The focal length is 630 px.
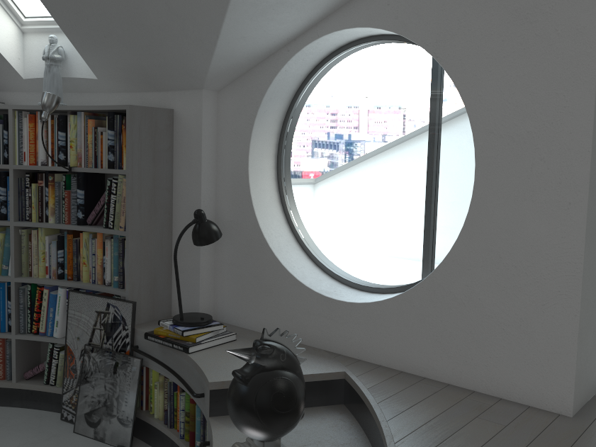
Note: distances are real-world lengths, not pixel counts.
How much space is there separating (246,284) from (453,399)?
1526 millimetres

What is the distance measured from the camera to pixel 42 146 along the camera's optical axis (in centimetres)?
415

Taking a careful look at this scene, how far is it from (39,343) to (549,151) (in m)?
3.73

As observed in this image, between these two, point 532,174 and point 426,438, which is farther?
point 532,174

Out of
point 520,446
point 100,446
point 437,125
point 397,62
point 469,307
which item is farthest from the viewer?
point 397,62

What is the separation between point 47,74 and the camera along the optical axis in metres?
4.14

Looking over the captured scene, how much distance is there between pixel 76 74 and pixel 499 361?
3219 millimetres

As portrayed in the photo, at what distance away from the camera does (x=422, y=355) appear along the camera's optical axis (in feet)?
10.4

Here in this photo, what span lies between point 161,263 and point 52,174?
0.95 metres

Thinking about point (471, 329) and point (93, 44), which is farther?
point (93, 44)

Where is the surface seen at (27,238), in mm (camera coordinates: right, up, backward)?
(-1834, -100, -4296)

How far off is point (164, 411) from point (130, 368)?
33 centimetres

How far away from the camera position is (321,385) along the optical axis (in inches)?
125

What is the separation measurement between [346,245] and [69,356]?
19937 mm

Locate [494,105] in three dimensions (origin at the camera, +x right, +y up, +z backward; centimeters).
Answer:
(89, 54, -283)

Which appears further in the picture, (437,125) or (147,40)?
(437,125)

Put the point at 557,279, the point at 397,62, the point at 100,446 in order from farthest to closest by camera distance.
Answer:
1. the point at 397,62
2. the point at 100,446
3. the point at 557,279

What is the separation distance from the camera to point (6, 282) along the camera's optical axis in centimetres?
436

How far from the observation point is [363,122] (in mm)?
33879

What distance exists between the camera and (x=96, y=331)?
401 cm

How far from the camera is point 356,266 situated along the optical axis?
74.9 ft

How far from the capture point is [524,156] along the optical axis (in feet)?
9.04

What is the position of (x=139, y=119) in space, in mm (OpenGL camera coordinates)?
(-969, 637, -3845)
